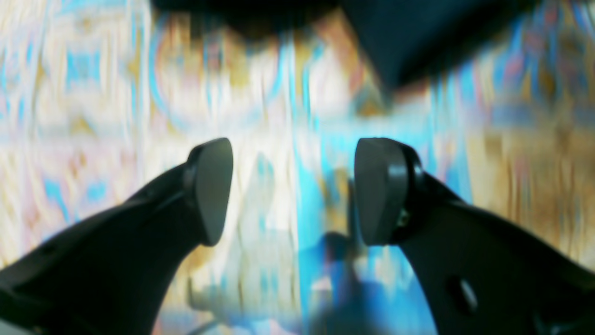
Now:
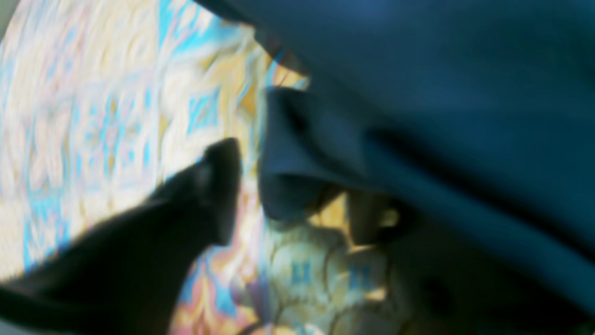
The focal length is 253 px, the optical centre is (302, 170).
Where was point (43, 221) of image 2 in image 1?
out of view
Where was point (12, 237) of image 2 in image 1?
out of view
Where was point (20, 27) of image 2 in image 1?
out of view
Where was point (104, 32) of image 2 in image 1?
out of view
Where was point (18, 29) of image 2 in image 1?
out of view
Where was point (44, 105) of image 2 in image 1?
out of view
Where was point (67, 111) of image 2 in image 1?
out of view
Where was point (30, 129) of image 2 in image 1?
out of view
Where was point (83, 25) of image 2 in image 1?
out of view
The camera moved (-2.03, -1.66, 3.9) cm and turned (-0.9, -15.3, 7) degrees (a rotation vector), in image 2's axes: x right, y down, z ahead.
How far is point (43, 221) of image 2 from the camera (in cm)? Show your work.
Match in image 1: out of view, so can't triangulate
Depth ≈ 21.4 cm
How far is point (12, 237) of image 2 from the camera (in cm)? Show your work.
Match in image 1: out of view, so can't triangulate
Depth ≈ 23.0 cm
